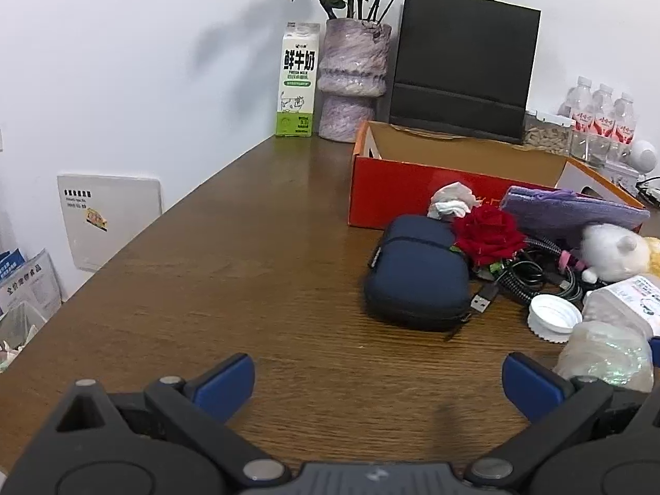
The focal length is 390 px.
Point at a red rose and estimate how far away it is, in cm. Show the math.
Location: (488, 237)
Edge pixels: (471, 210), (501, 259)
Size in the image = √((501 - 471)² + (259 - 210)²) = 57 px
Physical size ≈ 4.6 cm
Distance = focal length · physical size / size in the image = 390 · 4.6 / 57 = 31.5 cm
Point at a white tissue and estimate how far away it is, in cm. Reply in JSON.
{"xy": [454, 199], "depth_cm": 34.2}
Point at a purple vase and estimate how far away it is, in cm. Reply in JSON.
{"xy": [355, 50], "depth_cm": 63.8}
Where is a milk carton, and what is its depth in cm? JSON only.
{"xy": [299, 50], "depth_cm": 66.5}
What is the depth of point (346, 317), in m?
0.262
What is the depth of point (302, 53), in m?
0.667
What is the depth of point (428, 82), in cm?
67.2
